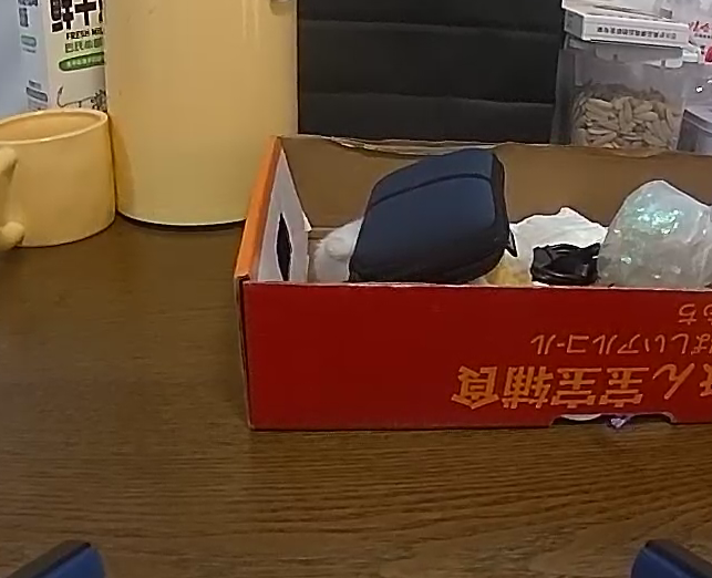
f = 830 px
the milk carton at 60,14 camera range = 585 mm
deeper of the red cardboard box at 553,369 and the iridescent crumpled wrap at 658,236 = the iridescent crumpled wrap
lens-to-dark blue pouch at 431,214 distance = 364 mm
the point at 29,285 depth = 490 mm
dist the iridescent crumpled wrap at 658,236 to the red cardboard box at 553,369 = 104 mm
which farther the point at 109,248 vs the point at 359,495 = the point at 109,248
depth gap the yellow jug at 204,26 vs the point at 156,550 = 238 mm
